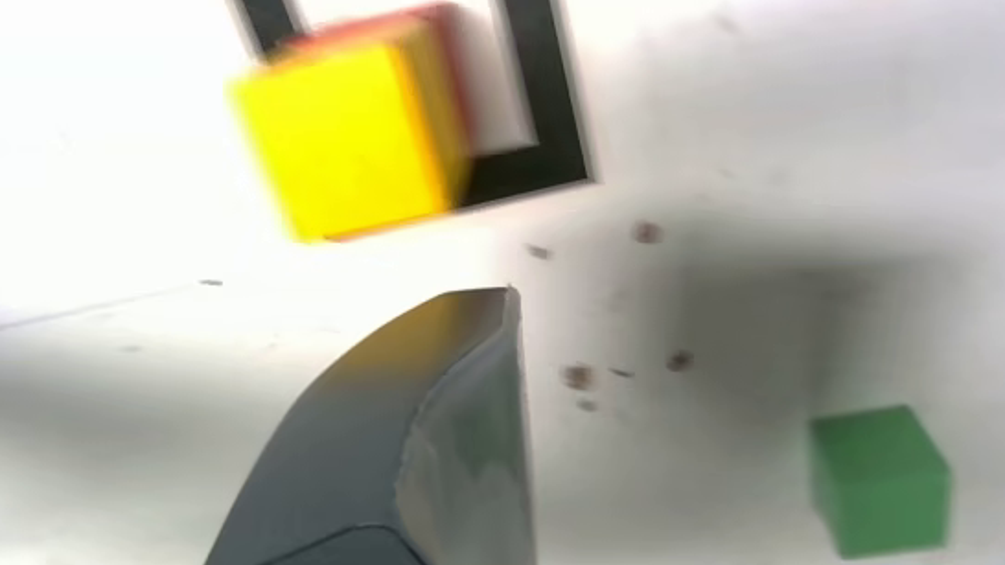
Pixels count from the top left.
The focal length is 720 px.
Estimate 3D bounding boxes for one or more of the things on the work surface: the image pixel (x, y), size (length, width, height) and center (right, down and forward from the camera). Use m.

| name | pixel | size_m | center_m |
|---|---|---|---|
| green cube | [882, 484] | [0.042, 0.039, 0.038] | [0.144, 0.076, 0.271] |

